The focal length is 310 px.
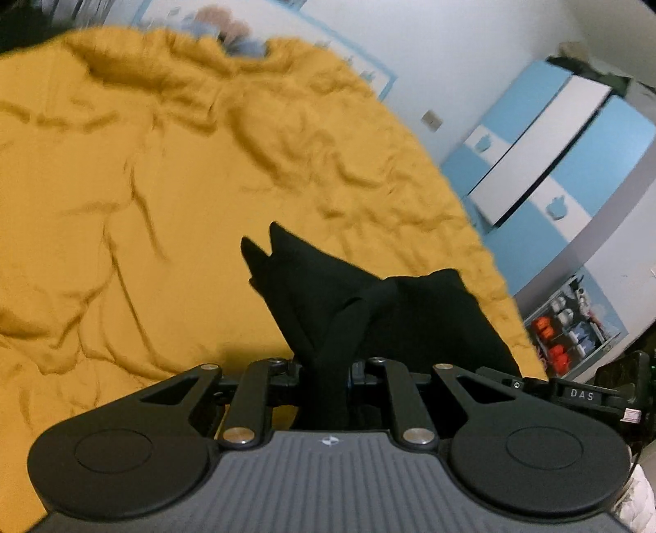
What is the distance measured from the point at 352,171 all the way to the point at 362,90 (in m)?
0.62

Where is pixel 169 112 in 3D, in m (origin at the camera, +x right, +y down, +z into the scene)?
(-0.299, -0.300, 0.457)

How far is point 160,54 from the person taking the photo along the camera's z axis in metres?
0.46

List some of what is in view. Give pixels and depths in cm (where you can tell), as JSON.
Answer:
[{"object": "pillow", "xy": [230, 37]}, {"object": "yellow duvet", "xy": [143, 184], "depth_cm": 30.0}, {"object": "black garment", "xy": [328, 295]}]

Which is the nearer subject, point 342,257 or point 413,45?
point 342,257

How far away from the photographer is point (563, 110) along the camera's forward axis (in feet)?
4.62

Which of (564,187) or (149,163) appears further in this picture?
(564,187)

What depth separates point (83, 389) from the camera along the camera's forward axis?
0.457 ft

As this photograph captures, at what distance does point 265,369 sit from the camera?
0.10 metres

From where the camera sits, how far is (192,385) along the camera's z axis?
84 mm

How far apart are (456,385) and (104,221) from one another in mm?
312

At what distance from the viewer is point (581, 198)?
1297 mm

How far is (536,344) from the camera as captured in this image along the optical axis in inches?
65.18

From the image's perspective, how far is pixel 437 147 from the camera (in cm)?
221.9

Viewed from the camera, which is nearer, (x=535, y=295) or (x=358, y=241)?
(x=358, y=241)

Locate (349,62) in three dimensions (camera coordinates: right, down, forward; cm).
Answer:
(12.4, -129.6, 156.1)

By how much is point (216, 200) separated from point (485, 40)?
2375mm

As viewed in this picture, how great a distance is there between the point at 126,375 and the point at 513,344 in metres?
0.61
